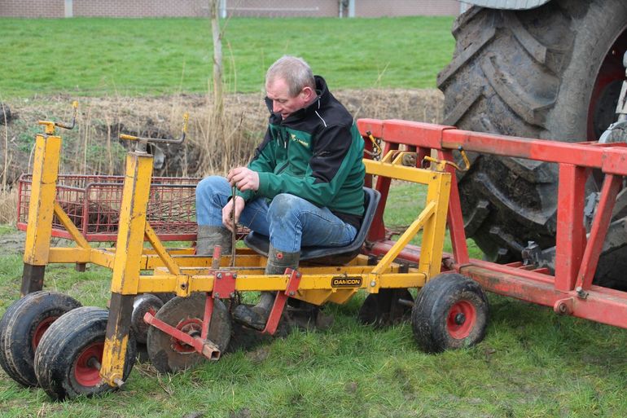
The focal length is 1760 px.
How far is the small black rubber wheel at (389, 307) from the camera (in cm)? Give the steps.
Endpoints: (360, 308), (411, 307)
Physical size ≈ 26.5 cm
Size in pixels = √((411 - 360)² + (308 - 307)²) = 51 px
Distance = focal length × physical size / size in pixels = 1760 × 26.5 / 51 = 914.5 cm
